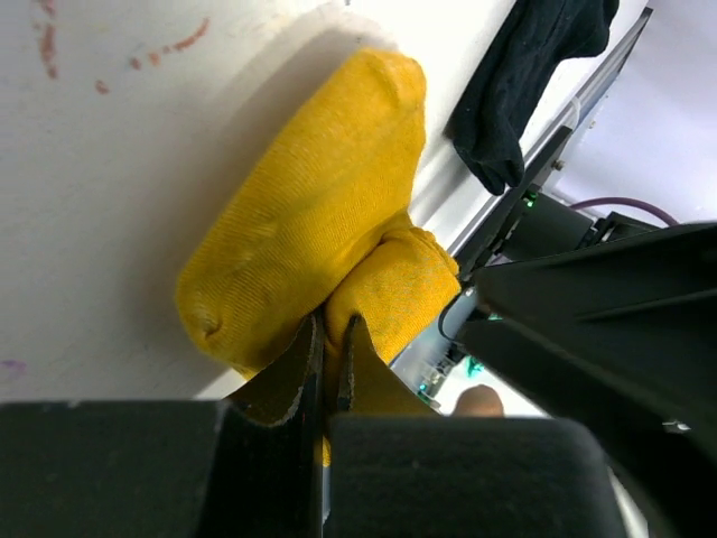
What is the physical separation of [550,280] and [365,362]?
8.4 cm

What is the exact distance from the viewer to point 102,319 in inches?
3.14

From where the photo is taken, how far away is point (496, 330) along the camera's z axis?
7.74 inches

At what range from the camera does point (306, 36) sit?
0.265 ft

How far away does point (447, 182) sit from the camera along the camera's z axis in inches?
8.16

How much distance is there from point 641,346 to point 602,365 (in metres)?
0.014

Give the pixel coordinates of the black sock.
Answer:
[527,79]

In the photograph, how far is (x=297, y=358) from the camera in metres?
0.102

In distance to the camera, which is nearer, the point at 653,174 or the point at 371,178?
the point at 371,178

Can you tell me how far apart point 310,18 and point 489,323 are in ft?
0.506

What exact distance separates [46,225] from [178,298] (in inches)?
1.29

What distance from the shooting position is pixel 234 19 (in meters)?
0.067

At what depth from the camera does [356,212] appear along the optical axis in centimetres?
12.1

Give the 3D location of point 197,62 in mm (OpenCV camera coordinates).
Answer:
(-24, -32, 66)

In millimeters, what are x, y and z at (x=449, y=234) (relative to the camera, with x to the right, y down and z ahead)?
(59, -24, 280)

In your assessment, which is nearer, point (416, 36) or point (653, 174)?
point (416, 36)

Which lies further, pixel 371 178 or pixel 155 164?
pixel 371 178

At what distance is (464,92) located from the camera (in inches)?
6.32
